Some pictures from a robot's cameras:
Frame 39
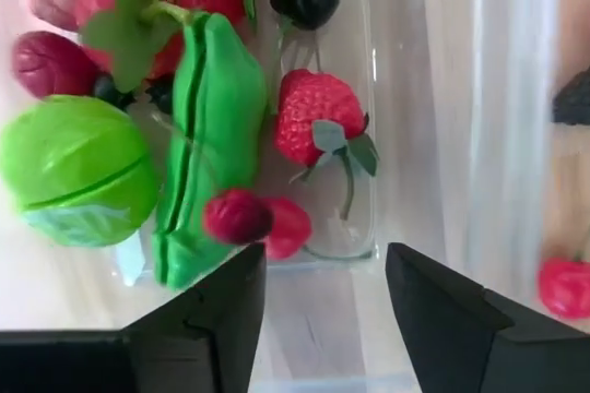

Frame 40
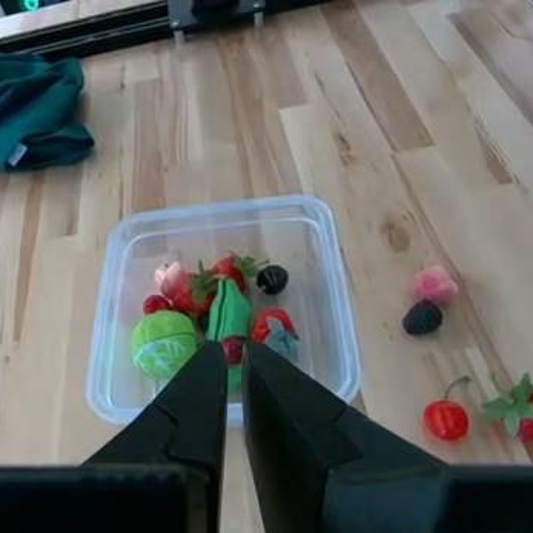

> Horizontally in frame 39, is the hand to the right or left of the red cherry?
Left.
